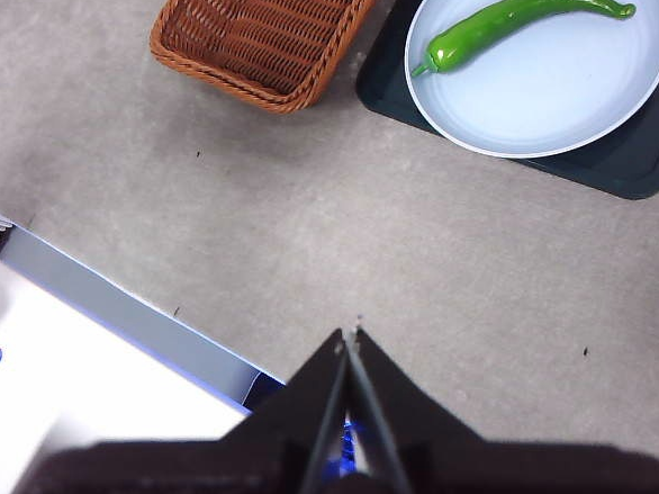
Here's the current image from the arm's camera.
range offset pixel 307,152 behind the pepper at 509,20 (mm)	68
